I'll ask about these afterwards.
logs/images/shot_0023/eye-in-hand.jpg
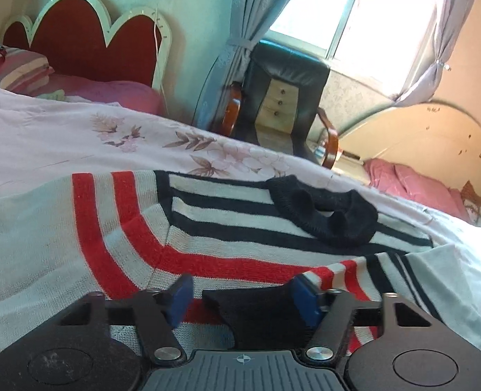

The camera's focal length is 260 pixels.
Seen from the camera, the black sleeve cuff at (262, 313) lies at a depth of 13.2 cm.
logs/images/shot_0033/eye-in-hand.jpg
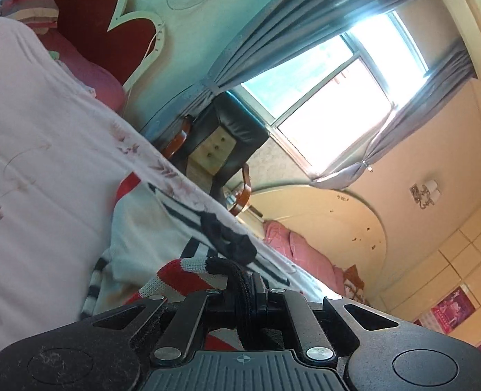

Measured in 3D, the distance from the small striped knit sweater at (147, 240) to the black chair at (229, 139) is 137.9 cm.
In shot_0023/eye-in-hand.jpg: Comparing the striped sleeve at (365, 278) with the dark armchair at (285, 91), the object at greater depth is the dark armchair.
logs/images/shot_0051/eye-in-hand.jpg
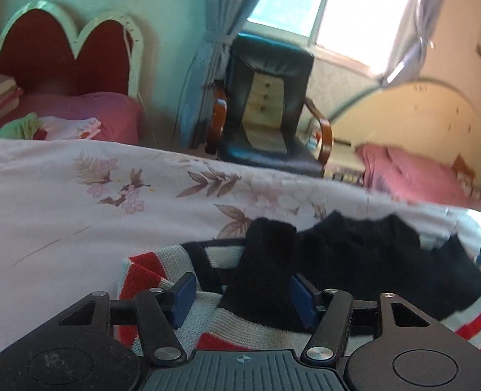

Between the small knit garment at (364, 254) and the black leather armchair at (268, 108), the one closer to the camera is the small knit garment.
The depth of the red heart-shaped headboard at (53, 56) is 100.9 cm.
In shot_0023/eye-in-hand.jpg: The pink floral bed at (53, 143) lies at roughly 21.8 cm from the camera.
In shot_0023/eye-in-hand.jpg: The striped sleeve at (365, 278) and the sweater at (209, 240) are 14.0 cm apart.
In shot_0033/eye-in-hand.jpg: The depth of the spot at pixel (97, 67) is 130.2 cm.
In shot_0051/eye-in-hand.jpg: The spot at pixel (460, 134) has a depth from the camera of 153.2 cm.
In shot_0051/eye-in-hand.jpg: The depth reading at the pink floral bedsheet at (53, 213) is 18.8 cm.
